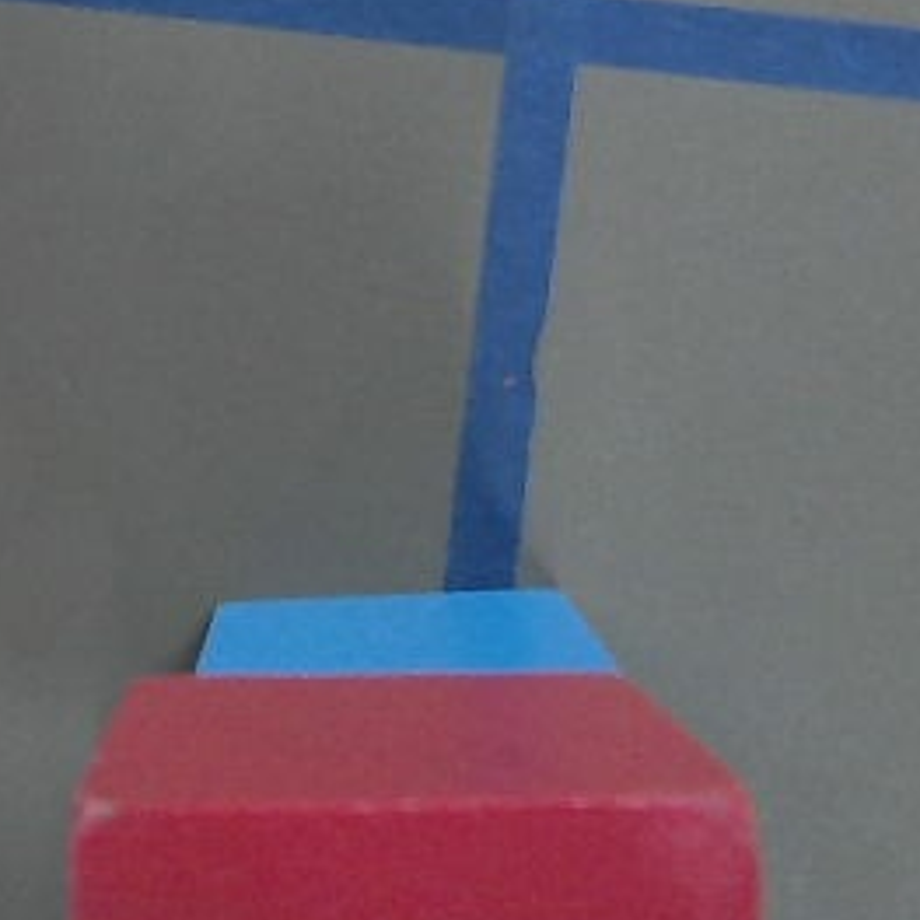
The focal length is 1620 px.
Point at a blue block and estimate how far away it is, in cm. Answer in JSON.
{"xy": [540, 624], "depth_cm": 20.7}
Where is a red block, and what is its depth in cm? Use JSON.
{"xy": [362, 886], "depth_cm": 12.1}
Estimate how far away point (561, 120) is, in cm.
22.7
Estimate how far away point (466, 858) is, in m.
0.12
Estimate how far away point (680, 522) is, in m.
0.23
